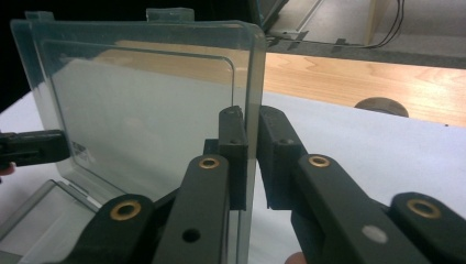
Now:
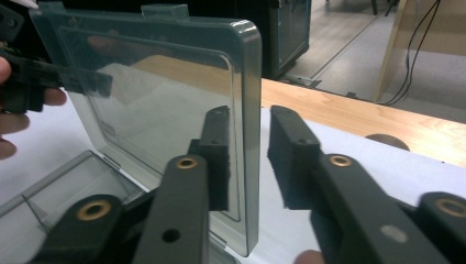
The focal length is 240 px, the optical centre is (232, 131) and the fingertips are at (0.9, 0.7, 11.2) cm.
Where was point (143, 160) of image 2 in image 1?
[116, 184]
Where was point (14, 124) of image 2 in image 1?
out of view
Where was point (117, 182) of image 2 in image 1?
[87, 211]
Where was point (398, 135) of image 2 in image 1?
[393, 96]
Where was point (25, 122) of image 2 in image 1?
out of view
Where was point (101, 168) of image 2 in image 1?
[66, 200]
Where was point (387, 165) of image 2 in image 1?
[383, 138]
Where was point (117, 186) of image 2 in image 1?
[87, 216]
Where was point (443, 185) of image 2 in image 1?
[448, 154]
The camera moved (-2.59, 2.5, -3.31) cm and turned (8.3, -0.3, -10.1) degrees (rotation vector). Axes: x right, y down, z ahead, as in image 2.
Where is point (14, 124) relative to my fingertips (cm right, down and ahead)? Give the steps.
In image 1: out of view, so can't triangulate
Estimated depth ≈ 22.0 cm
Right of the camera ≈ -20.2 cm
Down from the camera ≈ -0.6 cm
Offset = (right, down, depth) - fingertips = (-20.2, -0.6, 22.0) - (0.9, 0.7, 11.2) = (-21.1, -1.3, 10.8) cm
Between the fingers? no
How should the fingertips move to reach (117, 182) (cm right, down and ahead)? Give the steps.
In image 1: (87, 211)
Lens distortion: small
Without the rotation = (87, 211) rotated by (-8.3, 0.3, 10.1) degrees = (66, 223)
Disparity in x = 66 - 117 = -51 px
Pixels from centre = 66 - 232 = -166 px
Depth = (focal length * move right - pixels from centre * move ahead) / disparity = (240 * (-2.59) - (-166) * (-3.31)) / (-51) = (-621.6 - 549.46) / (-51) = -1171.06 / (-51) = 23.0 cm
Right of the camera = (x - centre x) * depth / focal length = (117 - 232) * 23.0 / 240 = -11.0 cm
Down from the camera = (y - centre y) * depth / focal length = (182 - 131) * 23.0 / 240 = 4.9 cm
Offset = (right, down, depth) - fingertips = (-11.0, 4.9, 23.0) - (0.9, 0.7, 11.2) = (-11.9, 4.2, 11.8) cm
Between the fingers? no
